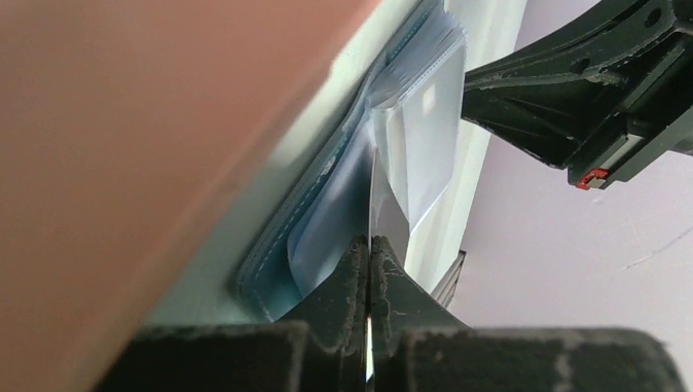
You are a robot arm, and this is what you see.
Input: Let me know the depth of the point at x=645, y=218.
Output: Somewhere near 23 inches.
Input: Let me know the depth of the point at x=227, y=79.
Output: Somewhere near 4 inches.
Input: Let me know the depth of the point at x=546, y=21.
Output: Somewhere near 24 inches.
